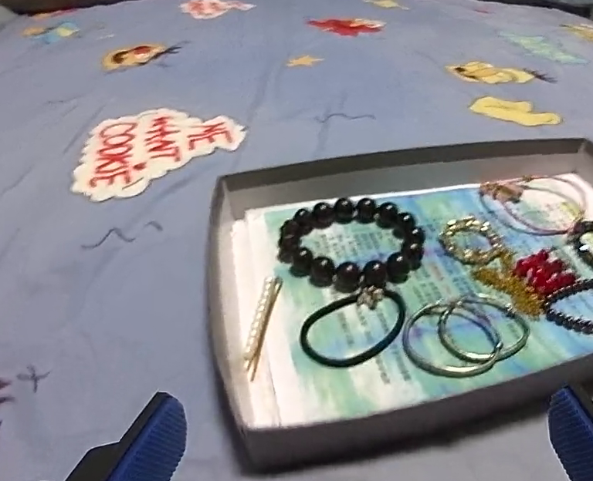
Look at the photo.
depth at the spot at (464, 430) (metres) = 0.183
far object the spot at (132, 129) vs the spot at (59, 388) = spot at (132, 129)
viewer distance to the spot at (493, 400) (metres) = 0.174
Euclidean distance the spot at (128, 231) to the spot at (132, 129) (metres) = 0.158
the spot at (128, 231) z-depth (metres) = 0.310
